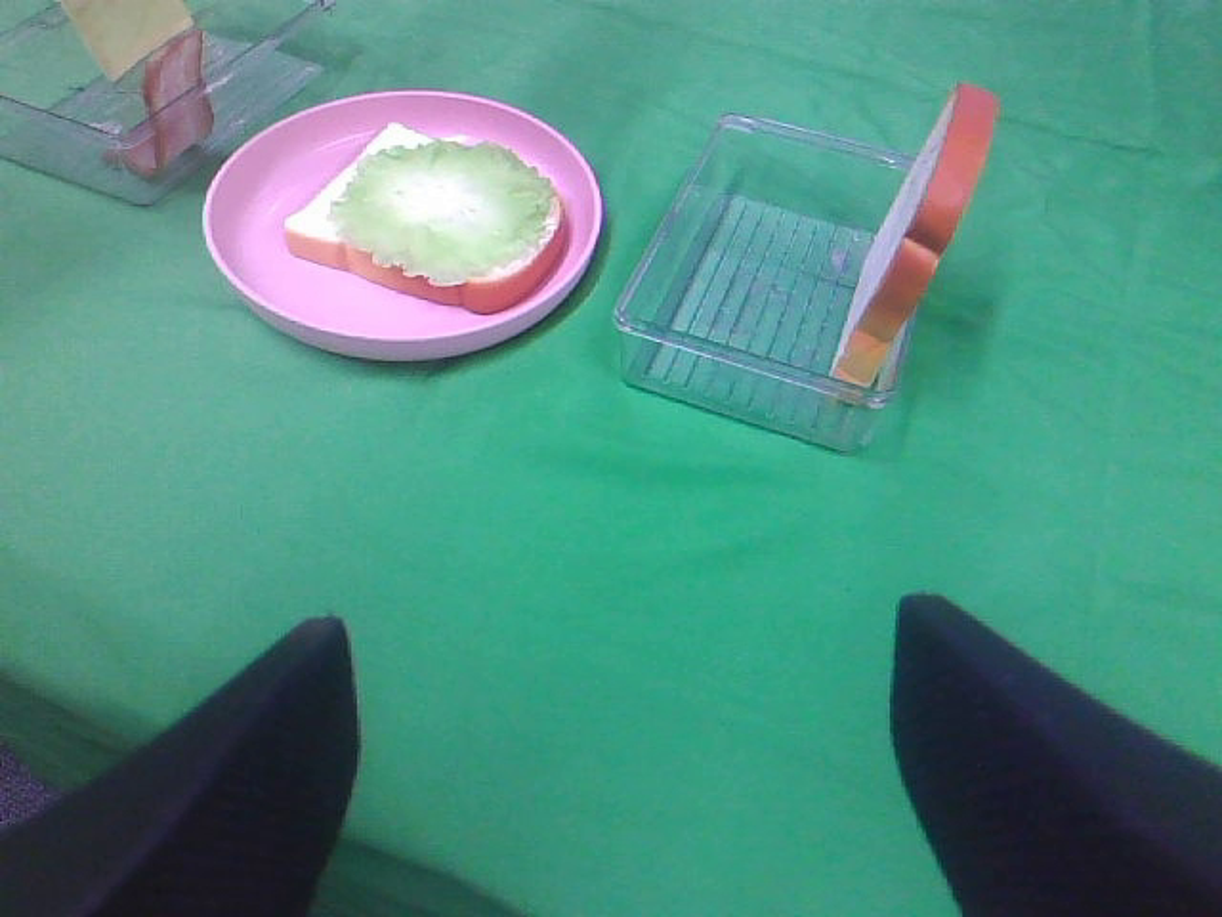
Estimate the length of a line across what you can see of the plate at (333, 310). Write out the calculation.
Physical size ≈ 20.2 cm
Opposite edges: (205, 225), (600, 225)
Apparent size = 600 - 205 = 395 px
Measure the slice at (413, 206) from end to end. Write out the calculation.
Physical size ≈ 13.3 cm
Opposite edges: (333, 180), (560, 255)
Apparent size = sqrt((560 - 333)^2 + (255 - 180)^2) = 239 px
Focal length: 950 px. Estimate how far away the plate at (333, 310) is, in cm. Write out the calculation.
Distance from the camera = focal length * physical size / apparent size = 950 * 20.2 / 395 = 48.6 cm
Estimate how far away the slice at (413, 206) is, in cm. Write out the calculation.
Distance from the camera = focal length * physical size / apparent size = 950 * 13.3 / 239 = 52.9 cm
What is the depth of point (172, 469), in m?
0.422
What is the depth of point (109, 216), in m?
0.528
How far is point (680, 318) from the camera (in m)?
0.502
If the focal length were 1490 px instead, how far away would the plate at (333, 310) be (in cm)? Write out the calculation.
Distance from the camera = focal length * physical size / apparent size = 1490 * 20.2 / 395 = 76.2 cm
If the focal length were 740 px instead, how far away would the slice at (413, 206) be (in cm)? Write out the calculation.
Distance from the camera = focal length * physical size / apparent size = 740 * 13.3 / 239 = 41.2 cm
